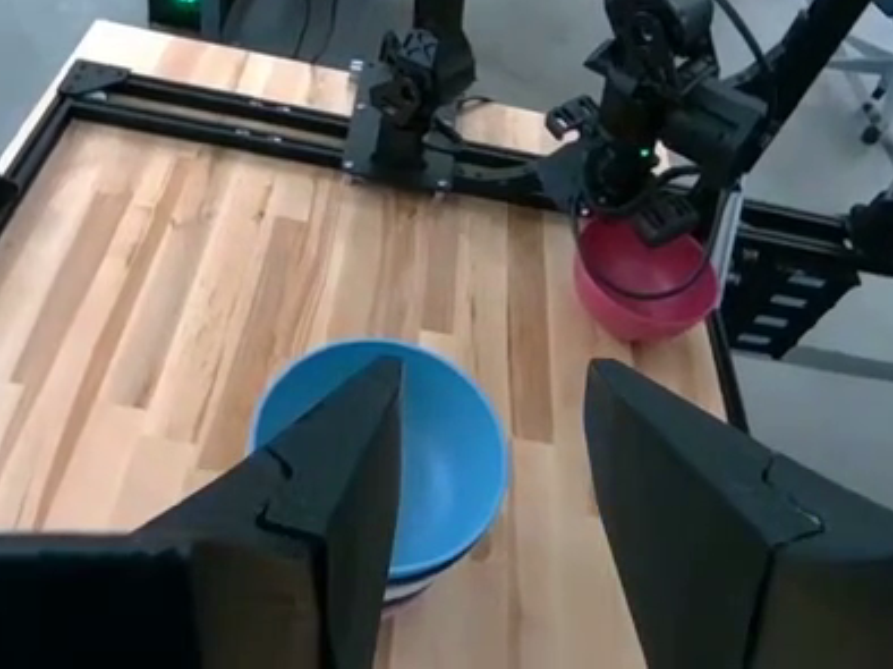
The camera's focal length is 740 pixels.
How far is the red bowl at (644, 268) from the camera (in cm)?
76.6
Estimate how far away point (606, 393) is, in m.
0.096
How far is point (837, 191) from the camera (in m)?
2.706
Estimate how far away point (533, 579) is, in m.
0.596
